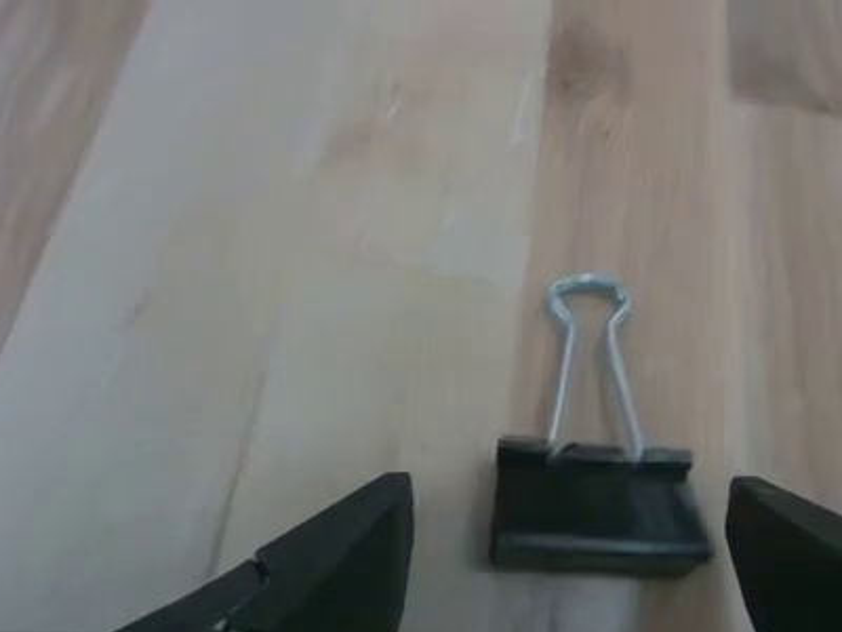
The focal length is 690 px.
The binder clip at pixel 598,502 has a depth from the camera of 11 centimetres.
